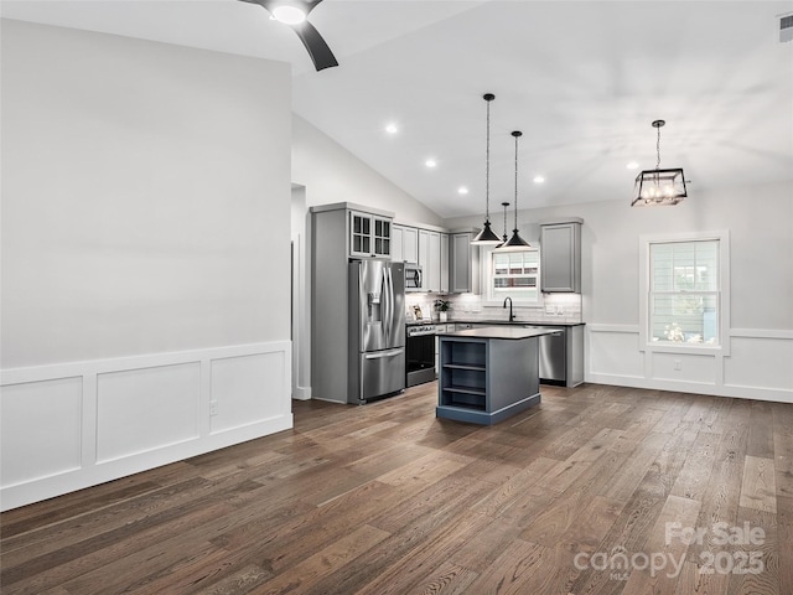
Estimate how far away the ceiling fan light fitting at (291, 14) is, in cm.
243.4
